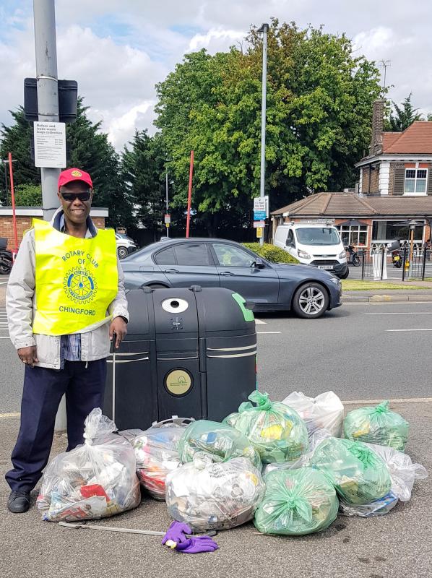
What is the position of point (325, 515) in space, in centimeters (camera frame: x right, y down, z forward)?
(58, 119, 292)

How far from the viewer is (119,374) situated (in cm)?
388

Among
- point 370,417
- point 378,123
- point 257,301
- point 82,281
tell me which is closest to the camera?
point 82,281

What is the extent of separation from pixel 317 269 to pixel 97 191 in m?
40.1

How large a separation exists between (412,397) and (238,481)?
3.22 m

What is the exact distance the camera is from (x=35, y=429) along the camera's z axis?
316 centimetres

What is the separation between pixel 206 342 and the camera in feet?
12.9

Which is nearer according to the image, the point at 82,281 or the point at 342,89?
the point at 82,281

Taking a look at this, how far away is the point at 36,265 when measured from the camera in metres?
3.10

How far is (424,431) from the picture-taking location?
14.7ft

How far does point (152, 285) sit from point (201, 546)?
24.3 feet

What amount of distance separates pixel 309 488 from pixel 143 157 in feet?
169

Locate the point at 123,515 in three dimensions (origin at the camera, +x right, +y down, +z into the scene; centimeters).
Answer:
(-52, 128, 314)

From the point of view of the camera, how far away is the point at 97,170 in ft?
159

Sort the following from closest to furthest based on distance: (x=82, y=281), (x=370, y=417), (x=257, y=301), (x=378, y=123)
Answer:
(x=82, y=281) → (x=370, y=417) → (x=257, y=301) → (x=378, y=123)

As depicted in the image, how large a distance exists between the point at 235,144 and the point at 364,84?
35.7ft

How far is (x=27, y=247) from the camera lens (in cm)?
309

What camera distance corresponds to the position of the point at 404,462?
3.42 meters

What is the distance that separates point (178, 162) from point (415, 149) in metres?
15.8

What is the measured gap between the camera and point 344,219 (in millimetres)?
31781

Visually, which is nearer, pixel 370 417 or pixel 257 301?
pixel 370 417

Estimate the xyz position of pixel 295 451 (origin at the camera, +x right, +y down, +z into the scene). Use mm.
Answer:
(488, 992, 3398)

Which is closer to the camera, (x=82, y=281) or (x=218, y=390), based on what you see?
(x=82, y=281)
